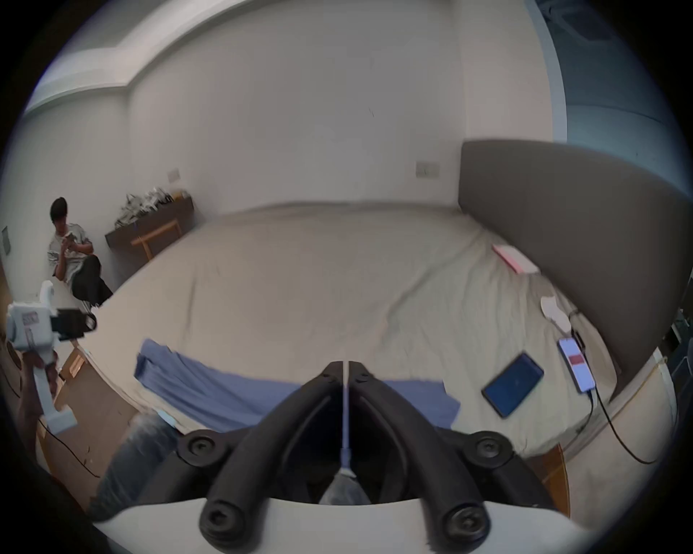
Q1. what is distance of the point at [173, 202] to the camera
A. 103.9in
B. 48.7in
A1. B

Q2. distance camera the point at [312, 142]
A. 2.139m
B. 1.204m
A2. B

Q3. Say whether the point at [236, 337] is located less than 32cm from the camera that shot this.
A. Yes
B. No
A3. B

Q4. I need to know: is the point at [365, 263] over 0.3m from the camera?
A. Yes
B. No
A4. A

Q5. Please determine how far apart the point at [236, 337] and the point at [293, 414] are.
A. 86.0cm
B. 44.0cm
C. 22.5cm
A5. B

